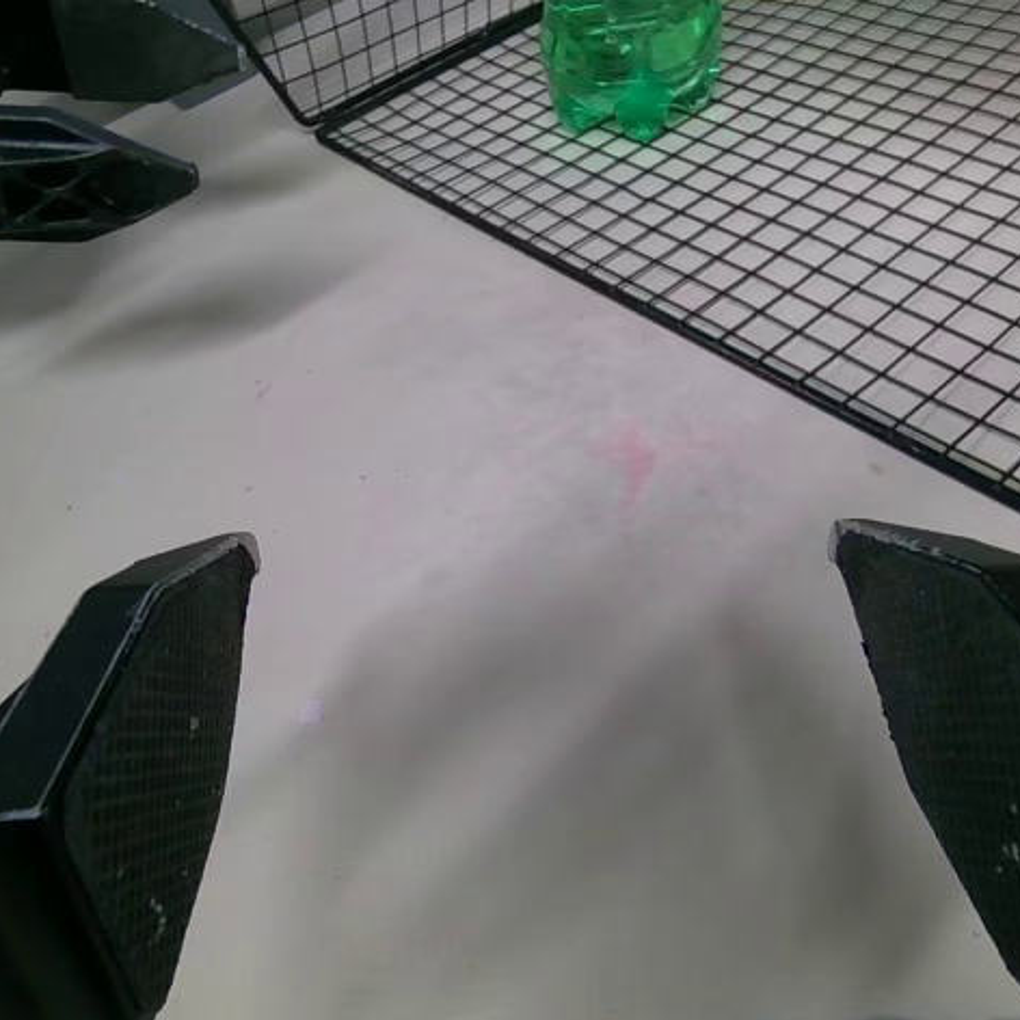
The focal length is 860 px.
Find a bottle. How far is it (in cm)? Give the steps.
Position in the image: (632, 63)
Endpoints: (547, 71), (718, 71)
Span in the image = 718 - 547 = 171 px
Physical span ≈ 5.7 cm
Depth = focal length * physical span / span in the image = 860 * 5.7 / 171 = 28.7 cm
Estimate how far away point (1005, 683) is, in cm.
7.1
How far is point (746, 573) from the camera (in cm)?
17.4
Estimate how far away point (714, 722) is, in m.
0.154
